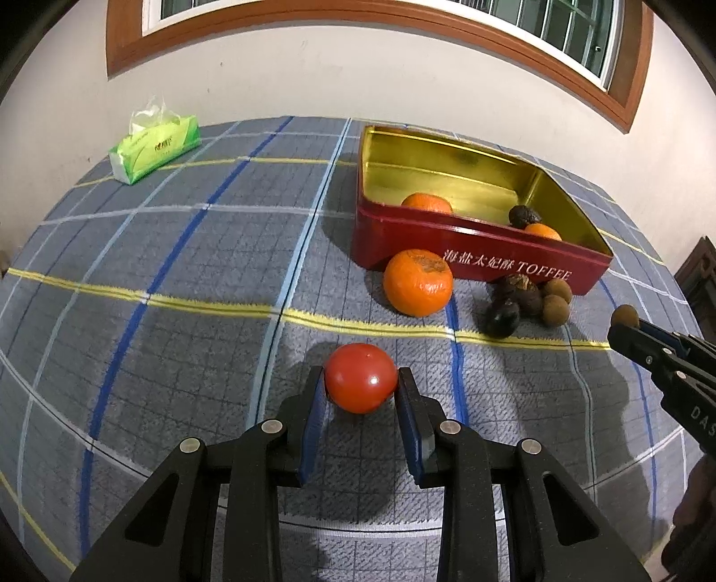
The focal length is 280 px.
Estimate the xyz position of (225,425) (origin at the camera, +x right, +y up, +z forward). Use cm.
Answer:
(-6.6, -6.1, 11.5)

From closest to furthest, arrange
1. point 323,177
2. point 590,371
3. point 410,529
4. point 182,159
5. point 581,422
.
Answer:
point 410,529, point 581,422, point 590,371, point 323,177, point 182,159

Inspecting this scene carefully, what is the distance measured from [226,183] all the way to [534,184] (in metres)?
0.374

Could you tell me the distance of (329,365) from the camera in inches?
4.26

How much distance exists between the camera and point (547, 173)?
257mm

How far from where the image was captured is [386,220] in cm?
15.5

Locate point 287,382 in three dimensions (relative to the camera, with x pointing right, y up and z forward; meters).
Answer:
(-0.036, -0.040, 0.133)

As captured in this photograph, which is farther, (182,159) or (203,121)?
(203,121)

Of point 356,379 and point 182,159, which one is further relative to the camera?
point 182,159

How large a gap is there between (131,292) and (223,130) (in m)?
0.373

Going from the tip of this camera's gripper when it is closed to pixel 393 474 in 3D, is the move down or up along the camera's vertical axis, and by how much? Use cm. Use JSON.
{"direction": "down", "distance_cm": 4.4}

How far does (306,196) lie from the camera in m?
0.238

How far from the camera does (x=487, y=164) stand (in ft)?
0.922

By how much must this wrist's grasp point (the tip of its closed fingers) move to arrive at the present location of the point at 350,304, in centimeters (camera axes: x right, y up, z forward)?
(-0.5, 3.4, 3.6)

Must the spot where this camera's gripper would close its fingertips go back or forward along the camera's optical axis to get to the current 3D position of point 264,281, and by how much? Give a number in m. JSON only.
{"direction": "forward", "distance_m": 0.041}

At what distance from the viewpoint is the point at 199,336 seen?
142 mm

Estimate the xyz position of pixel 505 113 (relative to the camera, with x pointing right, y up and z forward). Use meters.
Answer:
(0.369, 0.476, 0.496)

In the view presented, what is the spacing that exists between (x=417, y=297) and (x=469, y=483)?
4.23 inches

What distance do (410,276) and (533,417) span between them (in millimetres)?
113

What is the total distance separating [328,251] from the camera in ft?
0.635

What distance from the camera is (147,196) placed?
0.235 m

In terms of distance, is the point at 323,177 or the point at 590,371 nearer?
the point at 590,371

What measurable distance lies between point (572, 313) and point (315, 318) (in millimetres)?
210

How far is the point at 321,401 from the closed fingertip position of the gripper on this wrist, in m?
0.035

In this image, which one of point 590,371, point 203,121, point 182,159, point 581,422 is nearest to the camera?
point 581,422

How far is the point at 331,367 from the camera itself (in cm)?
10.7

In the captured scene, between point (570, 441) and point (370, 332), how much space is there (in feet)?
0.488
